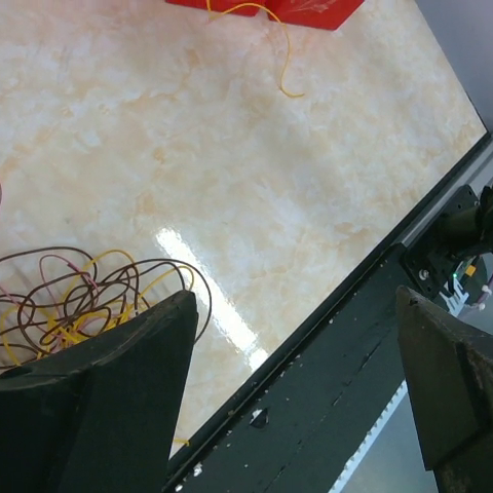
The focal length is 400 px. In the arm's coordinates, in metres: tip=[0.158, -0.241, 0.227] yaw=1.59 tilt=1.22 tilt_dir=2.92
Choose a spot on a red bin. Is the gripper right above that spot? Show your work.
Red bin: at (319, 17)
Spot straight below the gripper: (155, 332)
Offset right in the image ≈ 0.149 m
Offset up in the image ≈ 0.367 m
Image right, in the arm's axes = (cos(yaw), sin(yaw)) = (cos(1.59), sin(1.59)) = (-0.019, 1.000)
Image up, in the arm's axes = (-sin(yaw), cos(yaw)) = (-1.000, -0.019)
Move = offset right × image right + offset up × image up = 0.149 × (-0.019, 1.000) + 0.367 × (-1.000, -0.019) = (-0.370, 0.142) m
Goal = tip + move = (0.158, -0.241) + (-0.370, 0.142) = (-0.212, -0.099) m
Distance to move = √((-0.370)² + 0.142²) = 0.396 m
Lined up (within 0.02 m)? 0.396 ≥ 0.02, so no
